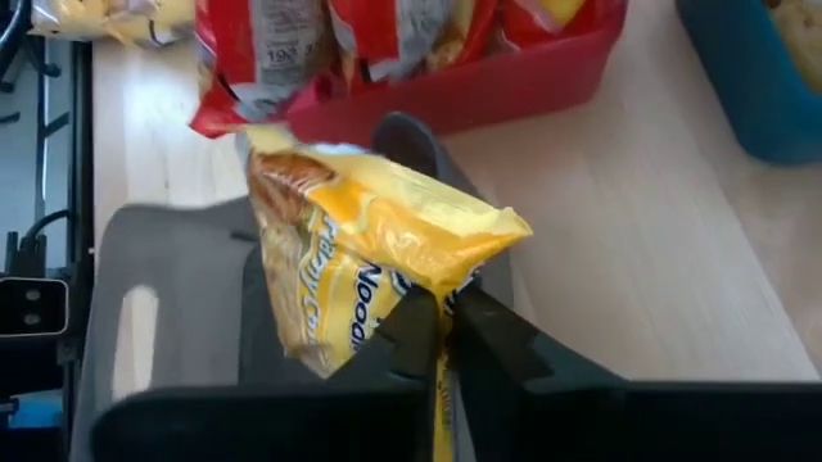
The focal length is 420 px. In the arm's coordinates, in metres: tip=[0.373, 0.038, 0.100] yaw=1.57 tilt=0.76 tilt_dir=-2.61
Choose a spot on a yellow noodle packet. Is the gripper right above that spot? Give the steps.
Yellow noodle packet: pixel (373, 250)
Where the gripper would land: (524, 323)
Offset right in the picture ≈ -0.012 m
Offset up in the picture ≈ 0.011 m
Picture right, in the arm's axes = (cos(yaw), sin(yaw)) = (cos(1.57), sin(1.57)) = (0.001, 1.000)
Picture up, in the arm's axes = (-sin(yaw), cos(yaw)) = (-1.000, 0.001)
Move = offset right × picture right + offset up × picture up = -0.012 × (0.001, 1.000) + 0.011 × (-1.000, 0.001) = (-0.011, -0.012) m
Goal = tip + move = (0.373, 0.038) + (-0.011, -0.012) = (0.362, 0.026) m
Distance to move = √((-0.011)² + (-0.012)²) = 0.016 m
Lined up (within 0.02 m)? 0.016 < 0.02, so yes
